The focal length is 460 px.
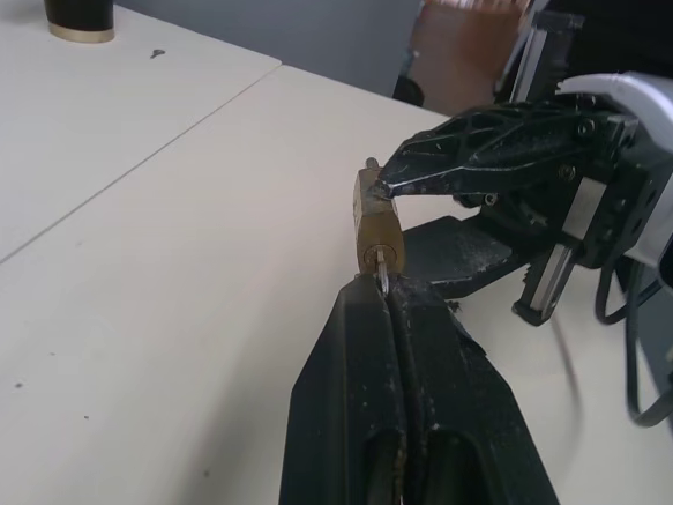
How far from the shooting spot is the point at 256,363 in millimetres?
234

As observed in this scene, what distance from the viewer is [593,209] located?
131mm

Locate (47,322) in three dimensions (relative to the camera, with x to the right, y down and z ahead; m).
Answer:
(-0.141, 0.035, 0.224)

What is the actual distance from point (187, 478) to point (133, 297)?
4.11 inches

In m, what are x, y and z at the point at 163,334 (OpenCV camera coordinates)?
(-0.088, 0.042, 0.235)

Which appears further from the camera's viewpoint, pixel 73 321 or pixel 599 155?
pixel 73 321

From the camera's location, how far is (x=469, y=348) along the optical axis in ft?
0.230

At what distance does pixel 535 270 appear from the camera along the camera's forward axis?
0.499 ft

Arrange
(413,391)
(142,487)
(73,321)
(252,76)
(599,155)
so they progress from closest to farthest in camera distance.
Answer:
(413,391)
(599,155)
(142,487)
(73,321)
(252,76)

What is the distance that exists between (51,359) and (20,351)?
1.5 cm

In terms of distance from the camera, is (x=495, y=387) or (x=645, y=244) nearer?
(x=495, y=387)

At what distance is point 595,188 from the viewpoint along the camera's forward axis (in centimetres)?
12.9

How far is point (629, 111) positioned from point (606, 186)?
2.7 centimetres

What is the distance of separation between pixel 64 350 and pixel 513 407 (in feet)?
0.710

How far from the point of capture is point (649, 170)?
0.393 ft

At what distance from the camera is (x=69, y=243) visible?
27.1 cm

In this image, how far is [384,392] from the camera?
0.063 meters

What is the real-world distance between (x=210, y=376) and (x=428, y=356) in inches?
7.01

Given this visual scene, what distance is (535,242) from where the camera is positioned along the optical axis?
14.6cm

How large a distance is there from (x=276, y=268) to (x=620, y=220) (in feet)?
0.670

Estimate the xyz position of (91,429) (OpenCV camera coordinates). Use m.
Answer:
(-0.102, 0.074, 0.191)

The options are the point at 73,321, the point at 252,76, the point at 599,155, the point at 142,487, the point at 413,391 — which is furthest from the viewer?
the point at 252,76

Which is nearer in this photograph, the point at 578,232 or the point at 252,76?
the point at 578,232
